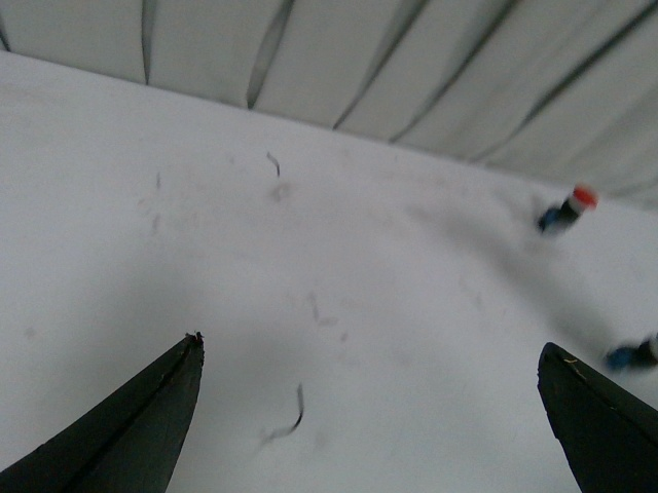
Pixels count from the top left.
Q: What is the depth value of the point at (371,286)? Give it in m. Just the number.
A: 0.415
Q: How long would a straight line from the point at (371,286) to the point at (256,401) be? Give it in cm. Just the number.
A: 16.7
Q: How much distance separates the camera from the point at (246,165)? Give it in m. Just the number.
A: 0.450
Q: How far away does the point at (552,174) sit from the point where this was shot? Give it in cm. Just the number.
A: 62.9
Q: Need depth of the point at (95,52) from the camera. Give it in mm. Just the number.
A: 399
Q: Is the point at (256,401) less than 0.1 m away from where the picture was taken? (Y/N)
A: N
